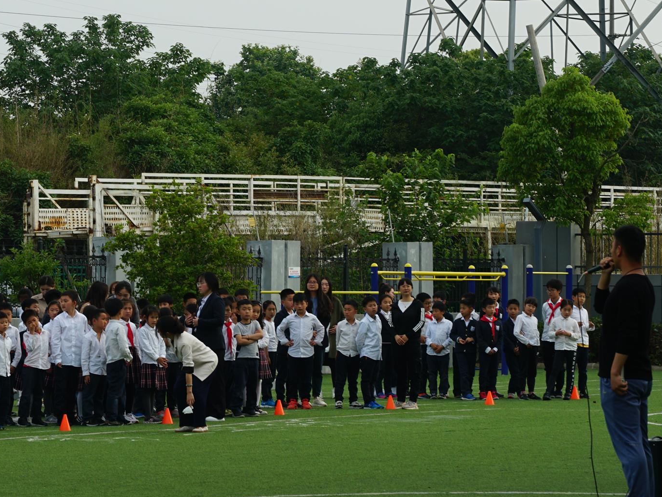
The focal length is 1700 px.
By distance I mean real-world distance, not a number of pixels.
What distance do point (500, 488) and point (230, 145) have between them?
4740 cm

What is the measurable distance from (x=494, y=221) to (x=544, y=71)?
9.46 metres

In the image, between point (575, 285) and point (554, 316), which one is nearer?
point (554, 316)

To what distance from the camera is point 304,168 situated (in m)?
57.1

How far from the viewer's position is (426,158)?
44.6m

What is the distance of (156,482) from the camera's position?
13.6 metres

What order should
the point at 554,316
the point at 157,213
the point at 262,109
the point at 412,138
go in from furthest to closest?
the point at 262,109 → the point at 412,138 → the point at 157,213 → the point at 554,316

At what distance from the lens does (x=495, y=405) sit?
24503 millimetres

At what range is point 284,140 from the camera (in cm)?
6196

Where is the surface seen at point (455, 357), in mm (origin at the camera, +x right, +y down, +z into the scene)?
(1903, 1665, 26300)

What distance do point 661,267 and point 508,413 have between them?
1866cm

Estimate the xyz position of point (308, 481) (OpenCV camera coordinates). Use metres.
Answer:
(-0.18, 1.84, 13.55)

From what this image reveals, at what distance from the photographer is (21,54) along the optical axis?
64.8 metres

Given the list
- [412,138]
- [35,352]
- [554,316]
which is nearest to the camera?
[35,352]

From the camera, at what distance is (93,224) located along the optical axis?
43.3 meters

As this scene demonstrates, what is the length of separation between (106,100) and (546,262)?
2832 centimetres

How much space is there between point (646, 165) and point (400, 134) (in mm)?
7971

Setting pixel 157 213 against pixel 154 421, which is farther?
pixel 157 213

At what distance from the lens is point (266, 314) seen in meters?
24.2

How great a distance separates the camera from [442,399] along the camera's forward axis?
86.3 ft

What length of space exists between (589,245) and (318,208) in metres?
6.64

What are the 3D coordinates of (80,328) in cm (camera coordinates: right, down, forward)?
(-309, 99, 2093)

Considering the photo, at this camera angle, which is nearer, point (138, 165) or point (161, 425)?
point (161, 425)
